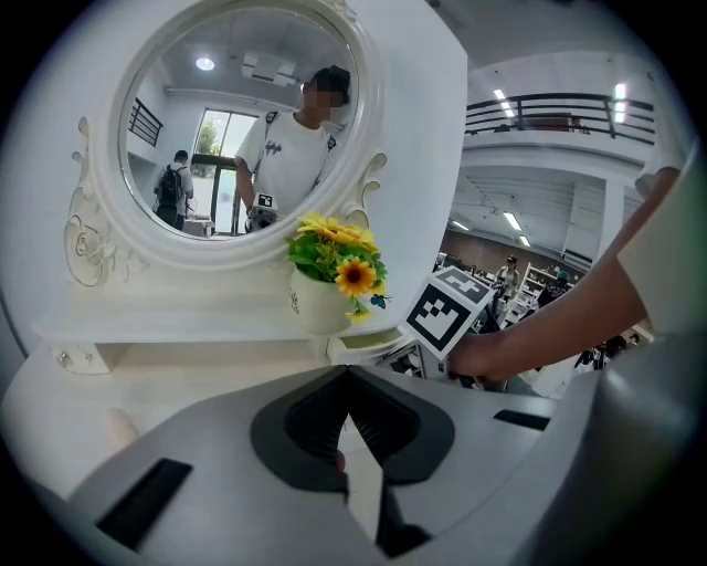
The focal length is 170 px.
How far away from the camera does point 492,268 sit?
4.069 m

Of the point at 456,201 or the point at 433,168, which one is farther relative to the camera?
the point at 456,201

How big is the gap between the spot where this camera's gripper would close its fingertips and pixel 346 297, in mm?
131

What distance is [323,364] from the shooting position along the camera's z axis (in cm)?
28.9

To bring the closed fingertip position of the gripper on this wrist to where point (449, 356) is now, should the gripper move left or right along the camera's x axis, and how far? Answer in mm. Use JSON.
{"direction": "right", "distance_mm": 96}

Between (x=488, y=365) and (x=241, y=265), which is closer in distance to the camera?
(x=488, y=365)

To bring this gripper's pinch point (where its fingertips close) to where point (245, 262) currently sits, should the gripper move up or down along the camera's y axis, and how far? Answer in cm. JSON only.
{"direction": "up", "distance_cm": 8.6}

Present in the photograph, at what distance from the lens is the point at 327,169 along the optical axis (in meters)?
0.278

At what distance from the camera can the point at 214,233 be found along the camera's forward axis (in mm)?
244

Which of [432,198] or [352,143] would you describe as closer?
[352,143]

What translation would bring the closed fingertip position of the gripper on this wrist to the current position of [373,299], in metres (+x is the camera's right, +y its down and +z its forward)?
(0.036, -0.021, 0.195)

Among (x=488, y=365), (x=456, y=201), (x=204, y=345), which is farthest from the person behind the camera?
(x=456, y=201)

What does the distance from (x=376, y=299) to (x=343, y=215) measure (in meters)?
0.174

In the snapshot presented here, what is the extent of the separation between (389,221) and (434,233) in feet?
0.742

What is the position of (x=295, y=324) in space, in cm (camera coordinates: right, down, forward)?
(-8.2, 6.4, 23.9)

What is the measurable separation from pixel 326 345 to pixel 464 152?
3.190 metres

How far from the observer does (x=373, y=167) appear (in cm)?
30.0

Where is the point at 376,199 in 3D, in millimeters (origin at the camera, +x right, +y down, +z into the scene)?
(61, -191, 359)

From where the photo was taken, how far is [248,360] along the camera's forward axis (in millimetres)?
249

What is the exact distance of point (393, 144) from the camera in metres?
0.324

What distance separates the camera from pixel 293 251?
0.222 metres

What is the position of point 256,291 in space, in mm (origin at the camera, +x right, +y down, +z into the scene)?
(-175, 18, 288)

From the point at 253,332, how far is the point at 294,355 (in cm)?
11.1

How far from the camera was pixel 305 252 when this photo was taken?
216mm

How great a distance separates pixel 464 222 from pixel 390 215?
5139 mm

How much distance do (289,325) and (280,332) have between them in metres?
0.019

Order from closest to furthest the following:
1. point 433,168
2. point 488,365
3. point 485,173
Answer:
point 488,365 < point 433,168 < point 485,173
